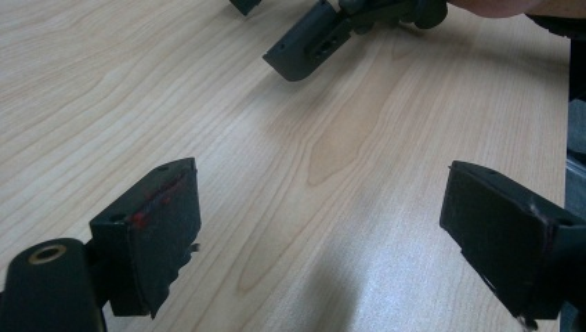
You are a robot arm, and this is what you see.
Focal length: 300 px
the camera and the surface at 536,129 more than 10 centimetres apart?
yep

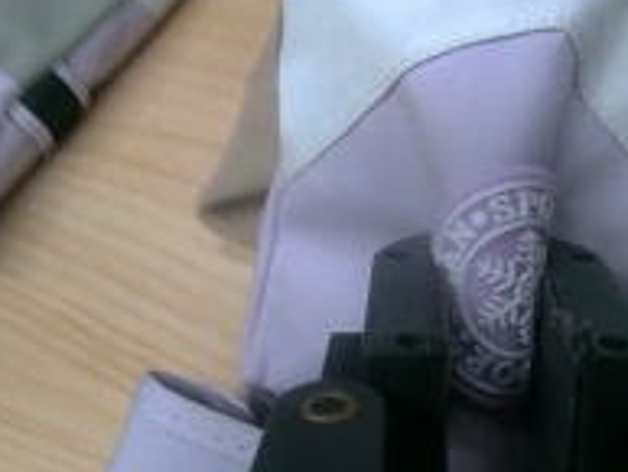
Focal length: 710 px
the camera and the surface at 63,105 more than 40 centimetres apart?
nope

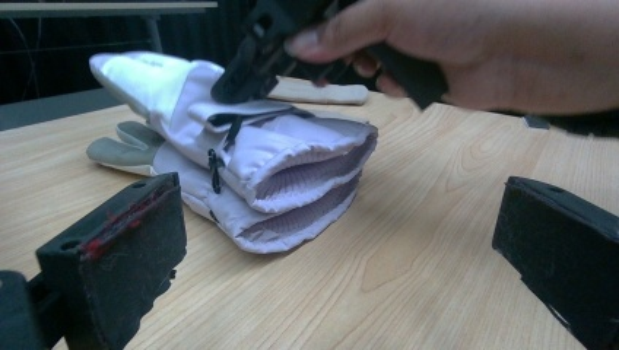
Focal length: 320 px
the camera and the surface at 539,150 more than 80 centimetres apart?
nope

